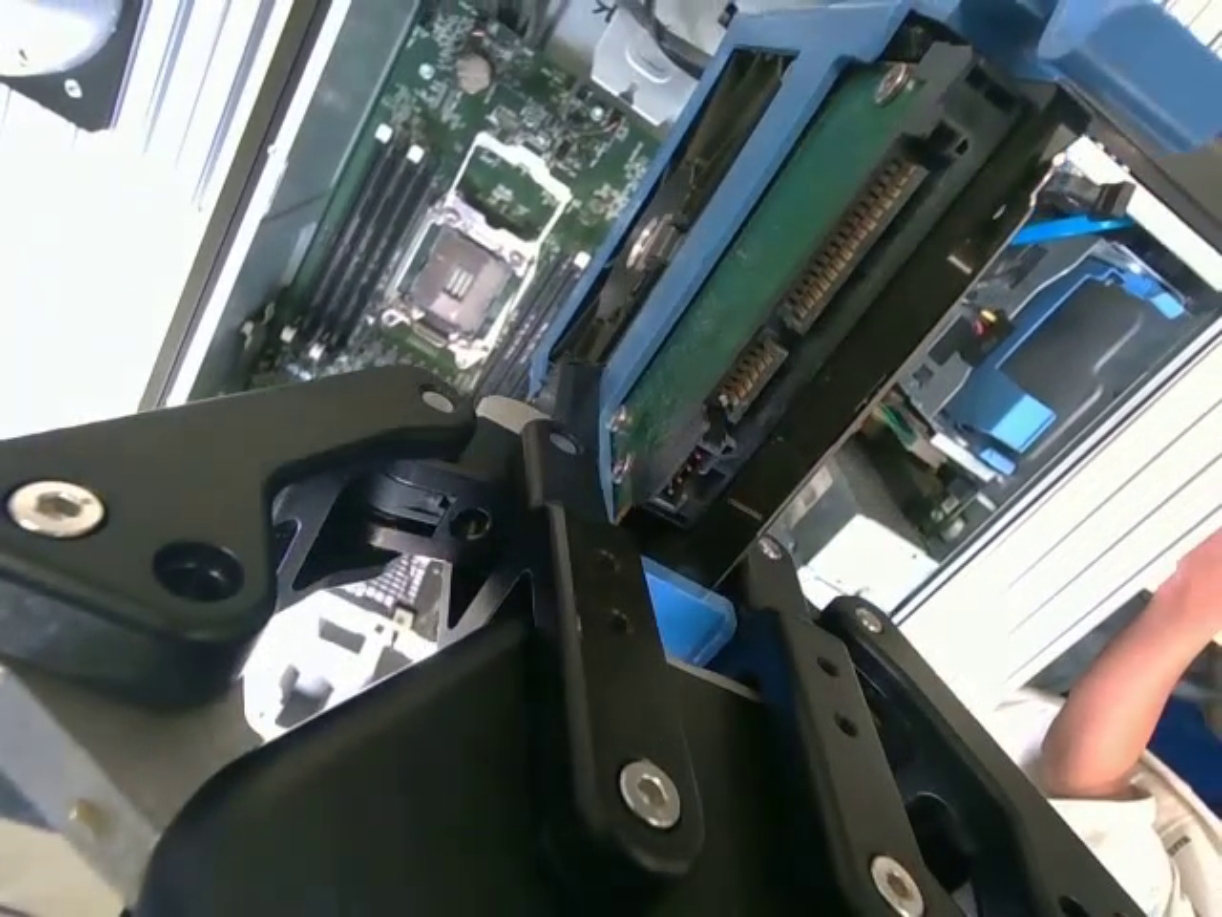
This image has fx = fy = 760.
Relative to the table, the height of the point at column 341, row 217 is 2.9 cm.
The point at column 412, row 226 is 3.0 cm above the table.
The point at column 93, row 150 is 0.0 cm above the table.
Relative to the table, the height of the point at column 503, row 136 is 2.8 cm.
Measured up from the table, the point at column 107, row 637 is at 48.3 cm.
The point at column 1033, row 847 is 47.5 cm above the table.
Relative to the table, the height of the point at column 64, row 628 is 48.3 cm.
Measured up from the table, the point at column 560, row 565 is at 45.8 cm.
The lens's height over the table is 53.0 cm.
